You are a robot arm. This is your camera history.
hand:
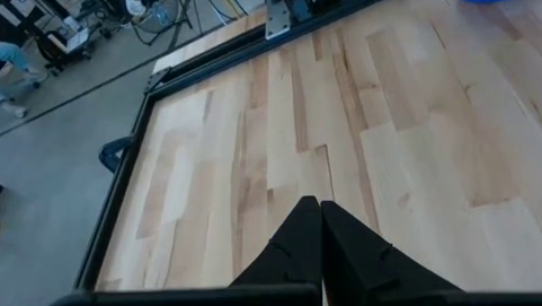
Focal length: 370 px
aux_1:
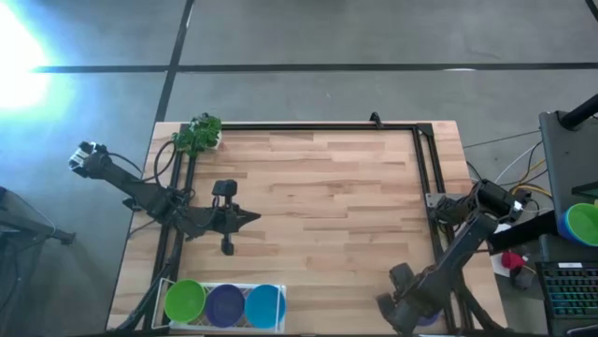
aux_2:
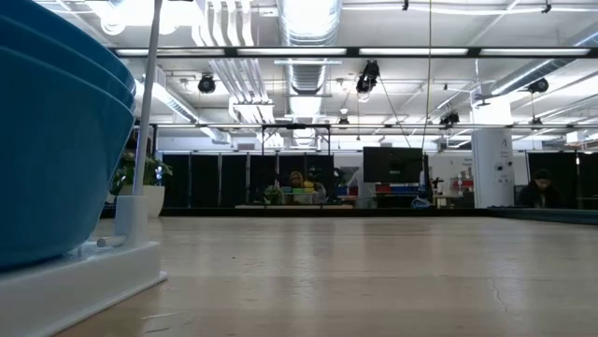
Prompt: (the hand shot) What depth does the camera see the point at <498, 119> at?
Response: About 371 mm.

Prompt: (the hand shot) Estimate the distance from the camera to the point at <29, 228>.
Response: Estimated at 2525 mm.

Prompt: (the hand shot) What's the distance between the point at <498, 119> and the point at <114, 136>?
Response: Looks like 2768 mm.

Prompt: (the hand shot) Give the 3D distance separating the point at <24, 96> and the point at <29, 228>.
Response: roughly 2582 mm

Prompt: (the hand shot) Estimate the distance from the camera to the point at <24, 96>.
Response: The point at <24, 96> sits about 4430 mm away.

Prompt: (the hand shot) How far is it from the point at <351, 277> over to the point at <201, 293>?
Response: About 42 mm.

